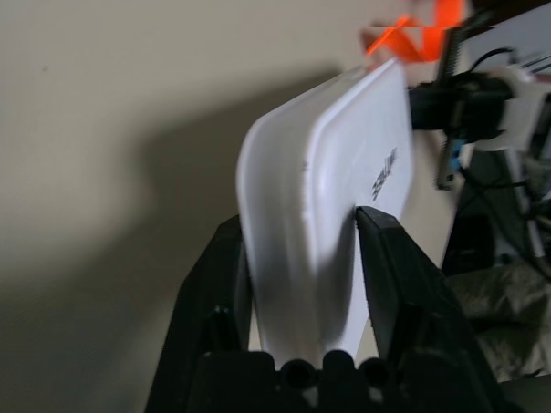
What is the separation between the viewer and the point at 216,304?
0.080 m

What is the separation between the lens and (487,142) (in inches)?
11.34

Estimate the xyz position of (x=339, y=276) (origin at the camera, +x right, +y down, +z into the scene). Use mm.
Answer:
(20, 22, 111)

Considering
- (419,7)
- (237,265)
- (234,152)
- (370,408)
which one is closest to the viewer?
(370,408)

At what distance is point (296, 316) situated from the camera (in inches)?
4.14

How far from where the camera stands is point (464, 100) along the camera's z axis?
0.874 feet

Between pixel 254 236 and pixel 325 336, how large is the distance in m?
0.036

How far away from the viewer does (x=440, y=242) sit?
1.263 ft

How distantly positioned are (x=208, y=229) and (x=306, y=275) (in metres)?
0.059

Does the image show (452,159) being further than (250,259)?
Yes

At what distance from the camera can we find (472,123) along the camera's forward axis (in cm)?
27.4

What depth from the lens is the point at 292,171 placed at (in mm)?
100

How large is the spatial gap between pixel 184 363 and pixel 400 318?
4.6 centimetres

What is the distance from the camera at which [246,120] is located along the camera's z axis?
17.0cm

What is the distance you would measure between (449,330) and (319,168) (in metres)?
0.052

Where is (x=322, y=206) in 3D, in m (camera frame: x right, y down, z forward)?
(0.013, 0.000, 0.101)

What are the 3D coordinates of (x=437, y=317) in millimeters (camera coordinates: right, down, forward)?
(34, 23, 74)

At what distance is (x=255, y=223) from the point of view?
0.340ft

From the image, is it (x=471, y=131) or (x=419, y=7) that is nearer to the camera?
(x=471, y=131)

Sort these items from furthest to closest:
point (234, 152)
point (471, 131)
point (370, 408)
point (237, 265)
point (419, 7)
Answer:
point (419, 7) → point (471, 131) → point (234, 152) → point (237, 265) → point (370, 408)

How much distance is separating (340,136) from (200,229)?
6.6 cm

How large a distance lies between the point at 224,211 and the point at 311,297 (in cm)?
6.5

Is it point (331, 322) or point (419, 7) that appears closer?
point (331, 322)
